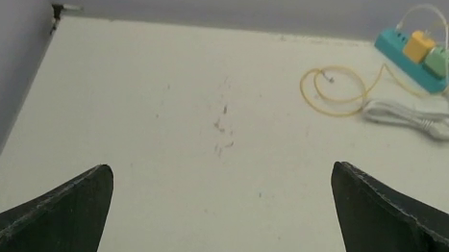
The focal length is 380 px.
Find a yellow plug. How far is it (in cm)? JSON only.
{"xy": [420, 44], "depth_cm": 67.1}
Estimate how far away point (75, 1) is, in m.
0.719
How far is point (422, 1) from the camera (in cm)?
72.6
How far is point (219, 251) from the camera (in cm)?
46.2
